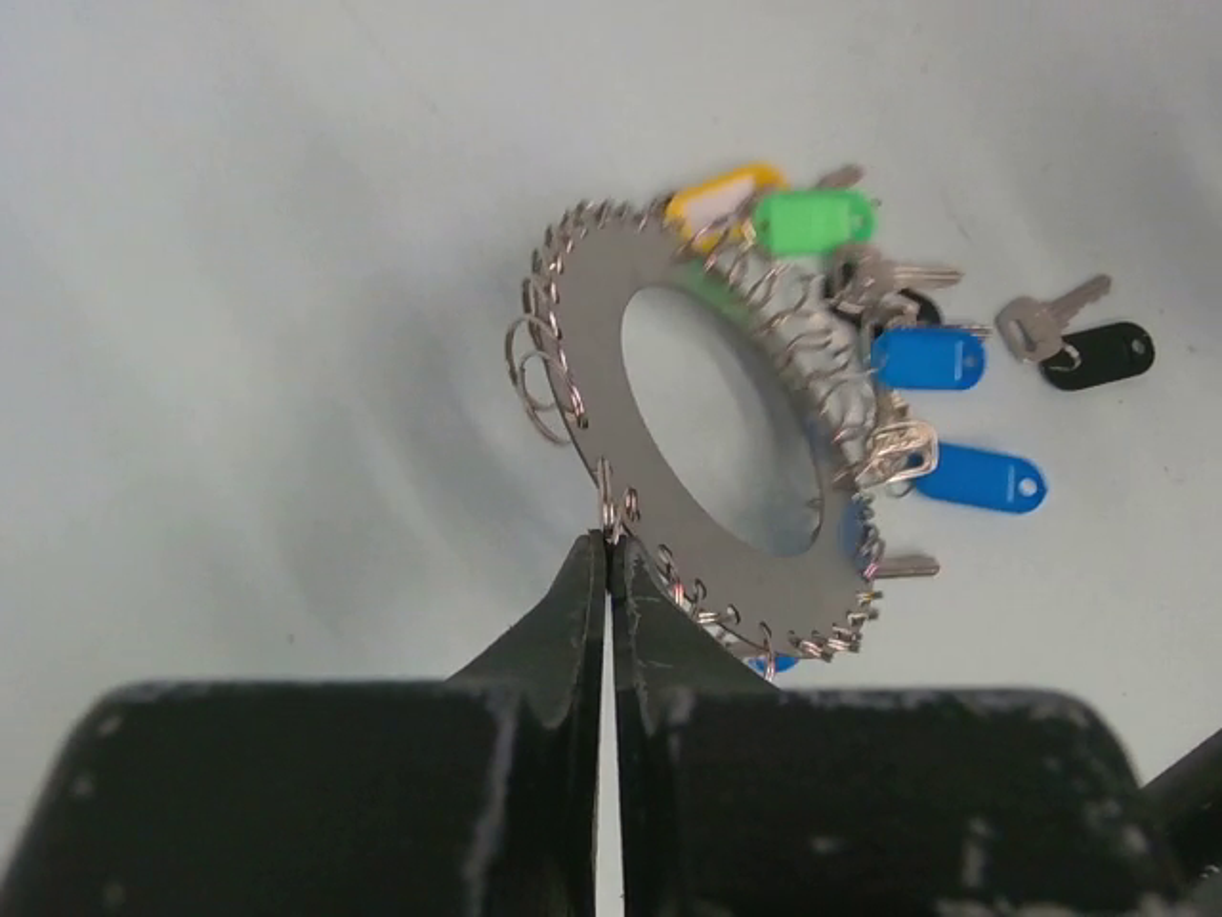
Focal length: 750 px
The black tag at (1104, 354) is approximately 2.2 centimetres in width.
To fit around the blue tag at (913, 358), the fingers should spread 2.2 centimetres.
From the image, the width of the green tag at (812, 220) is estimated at 2.2 centimetres.
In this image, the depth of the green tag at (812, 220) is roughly 26.3 centimetres.
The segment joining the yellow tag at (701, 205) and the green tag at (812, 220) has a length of 4.0 centimetres.
